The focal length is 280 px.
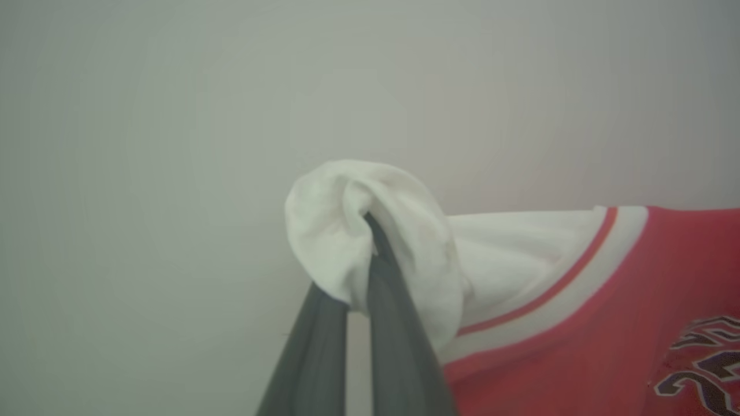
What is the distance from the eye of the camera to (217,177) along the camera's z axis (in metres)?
0.216

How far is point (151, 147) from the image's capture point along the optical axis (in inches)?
8.07

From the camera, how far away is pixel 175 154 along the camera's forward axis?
0.682 ft

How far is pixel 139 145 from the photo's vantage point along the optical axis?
0.204 metres

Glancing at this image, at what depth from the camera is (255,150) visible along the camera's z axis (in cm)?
21.7

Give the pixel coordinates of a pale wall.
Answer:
[174,116]

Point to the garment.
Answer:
(578, 301)

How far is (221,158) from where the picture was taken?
0.214 m

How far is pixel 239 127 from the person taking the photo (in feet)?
0.700
